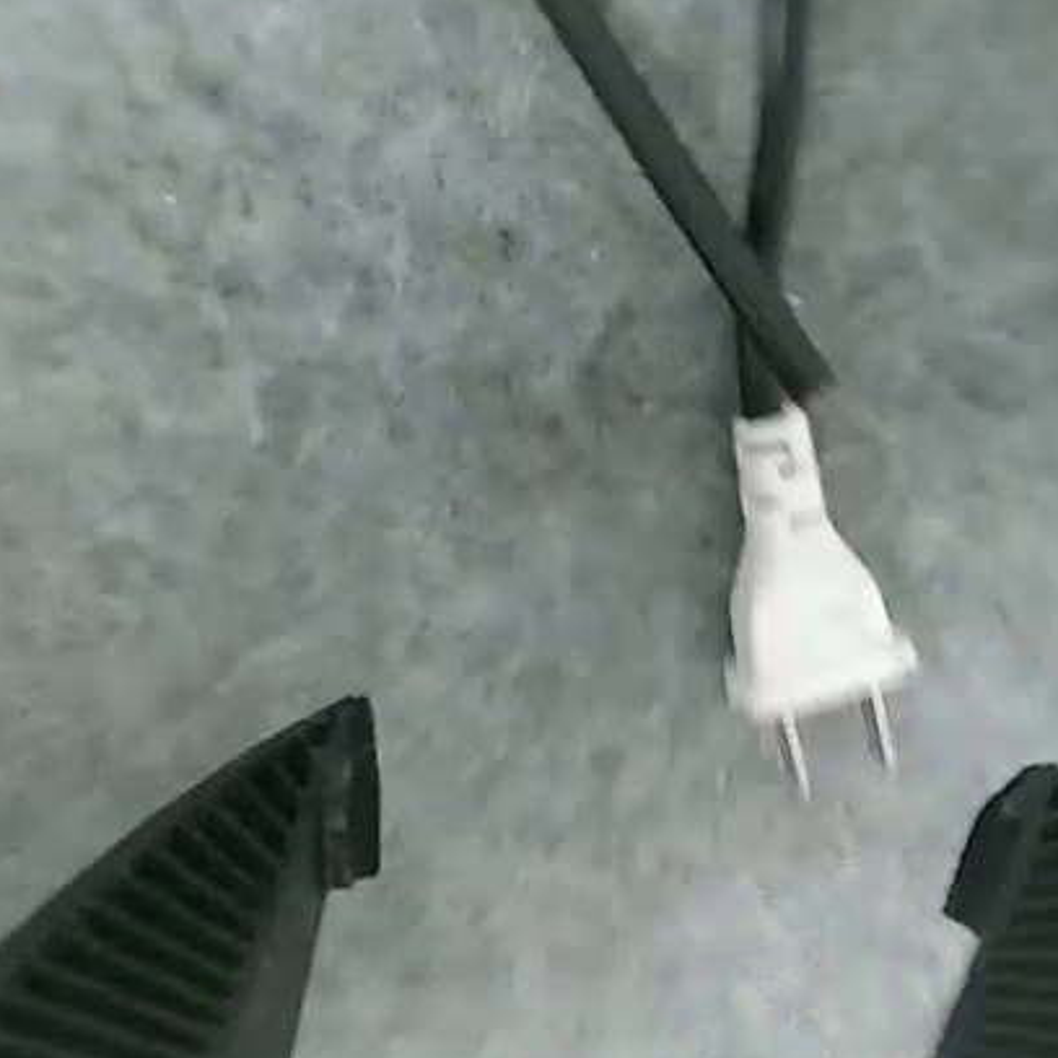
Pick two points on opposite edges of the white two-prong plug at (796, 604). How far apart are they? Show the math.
Real size ≈ 2.0 cm
Edges: (733, 634), (867, 572)
Size in pixels = √((867 − 733)² + (634 − 572)²) = 148 px
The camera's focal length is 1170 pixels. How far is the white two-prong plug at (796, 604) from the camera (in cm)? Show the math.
Distance = focal length × real size / size in pixels = 1170 × 2.0 / 148 = 15.8 cm
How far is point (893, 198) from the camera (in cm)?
14.9
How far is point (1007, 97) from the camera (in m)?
0.146
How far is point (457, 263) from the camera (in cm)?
14.4
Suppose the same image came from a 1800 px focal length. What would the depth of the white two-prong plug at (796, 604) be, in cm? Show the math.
Distance = focal length × real size / size in pixels = 1800 × 2.0 / 148 = 24.3 cm
